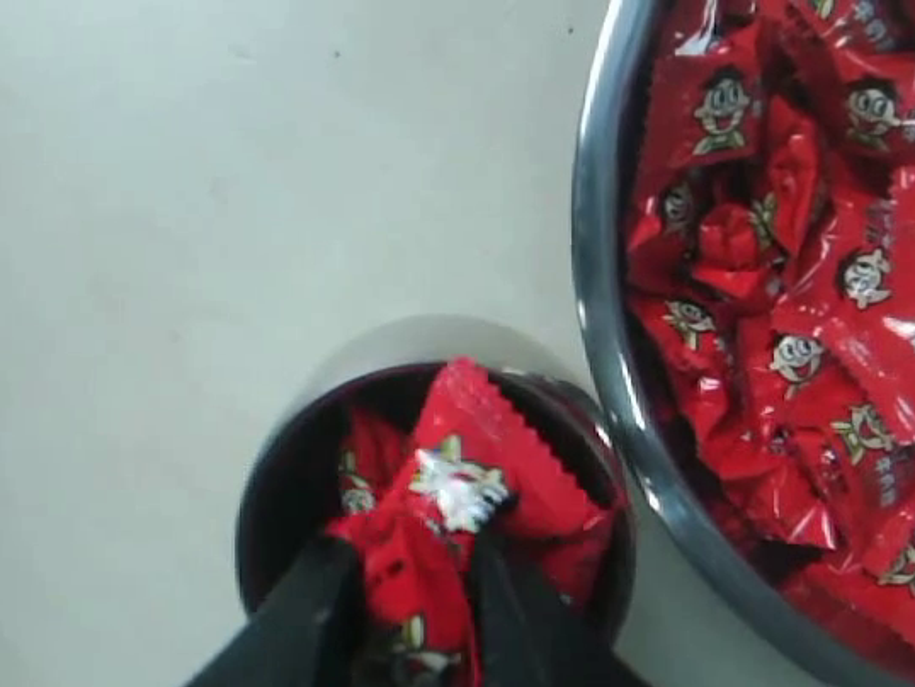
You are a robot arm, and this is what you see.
1. Moving the wide steel bowl at (x=602, y=357) toward the small steel cup at (x=262, y=509): is that a move to the left or to the right in this view?
left
2. To get the wide steel bowl at (x=602, y=357) onto the small steel cup at (x=262, y=509), is the required image direction down or up?
down
3. Does moving the gripper forward 3 cm result in the fingertips stopping short of the wide steel bowl at (x=602, y=357)? Yes or no?
Yes
